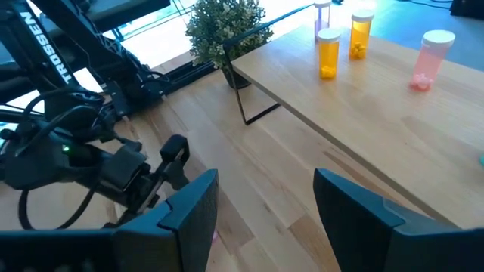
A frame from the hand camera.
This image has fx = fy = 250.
- distance camera to the pink bottle at <437, 40>: 0.24 metres
- the pink bottle at <437, 40> offset left or right of the fingertips: right by 0.18 metres
- wrist frame vert delta from the tool axis to the pink bottle at <437, 40>: up by 0.06 metres
